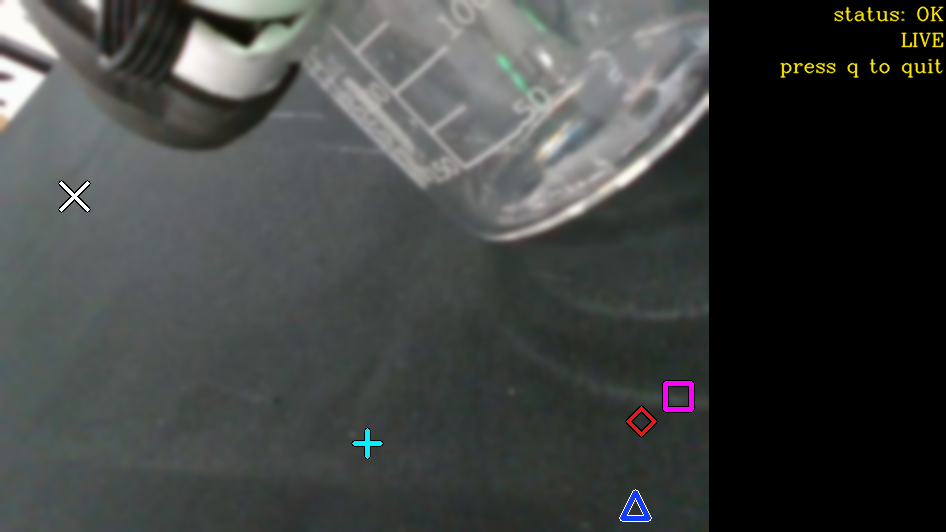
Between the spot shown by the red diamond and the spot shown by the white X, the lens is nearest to the spot shown by the red diamond.
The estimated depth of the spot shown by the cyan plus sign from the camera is 143 millimetres.
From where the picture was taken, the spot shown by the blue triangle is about 105 millimetres away.
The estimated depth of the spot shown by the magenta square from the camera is 110 millimetres.
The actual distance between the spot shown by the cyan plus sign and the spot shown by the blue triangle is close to 56 millimetres.
